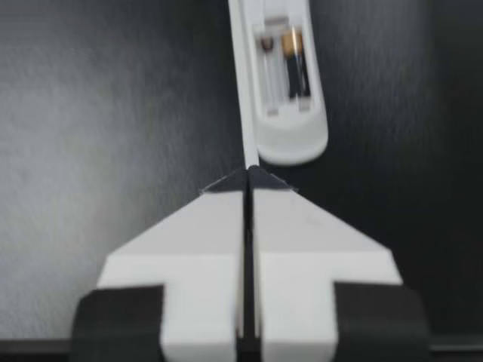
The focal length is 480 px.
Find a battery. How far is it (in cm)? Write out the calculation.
Location: (292, 43)
Opposite edges: (286, 63), (305, 61)
Apparent size = √((305 - 286)² + (63 - 61)²) = 19 px
True size ≈ 1.2 cm
Depth = focal length · true size / apparent size = 480 · 1.2 / 19 = 30.3 cm
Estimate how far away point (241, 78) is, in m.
0.327
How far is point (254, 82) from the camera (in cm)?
30.3
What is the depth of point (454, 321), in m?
0.286
